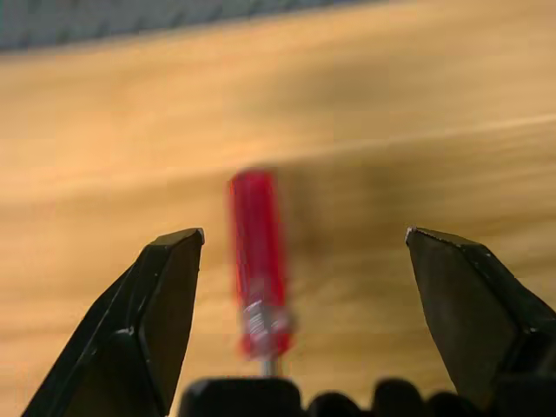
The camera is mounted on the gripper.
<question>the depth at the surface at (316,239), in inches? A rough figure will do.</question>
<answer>Approximately 7 in</answer>
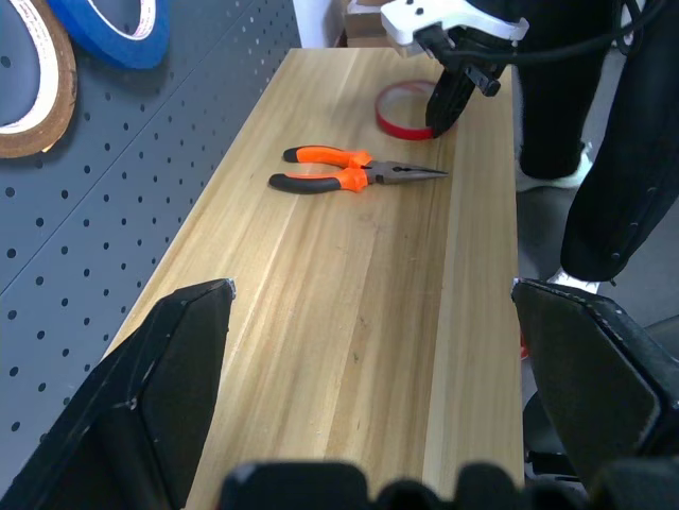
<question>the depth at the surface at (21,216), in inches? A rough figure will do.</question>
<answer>Approximately 9 in</answer>
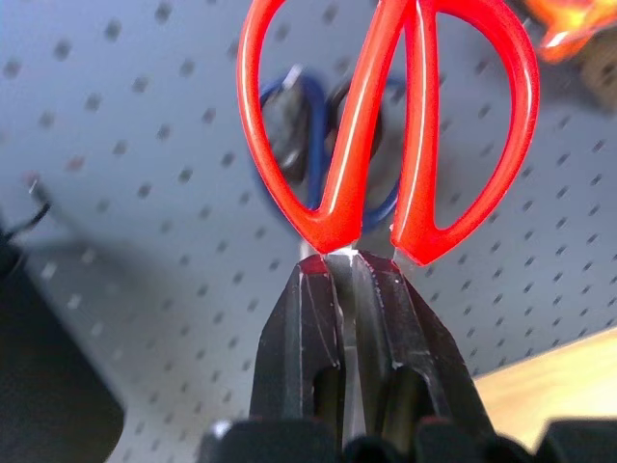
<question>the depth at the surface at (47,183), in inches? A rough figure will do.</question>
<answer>Approximately 8 in</answer>
